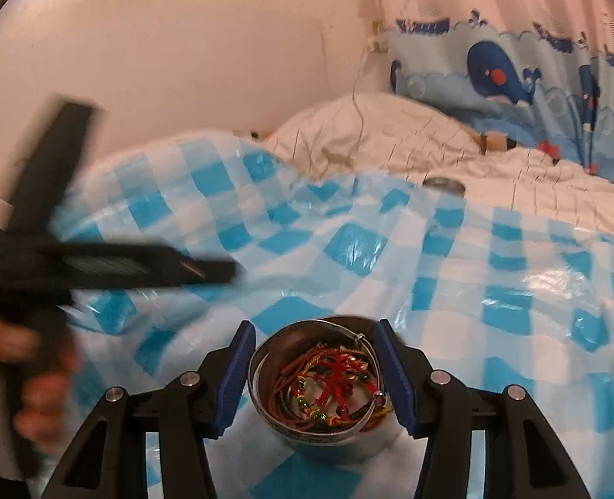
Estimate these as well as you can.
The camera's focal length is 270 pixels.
please estimate depth for the surface at [257, 318]
=> Approx. 239 millimetres
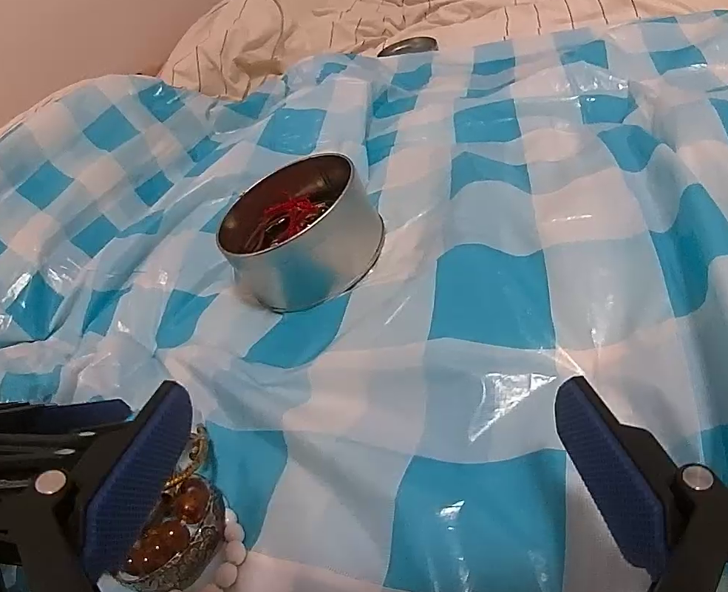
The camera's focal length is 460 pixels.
please estimate depth for the surface at [144, 182]
=> Approx. 491 millimetres
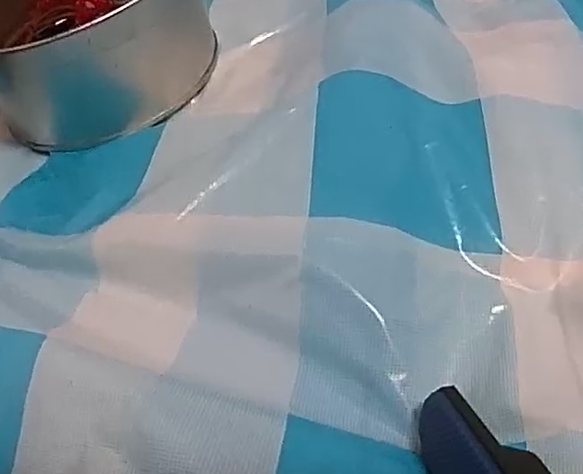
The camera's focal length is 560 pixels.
please estimate depth for the surface at [282, 118]
=> Approx. 163 millimetres
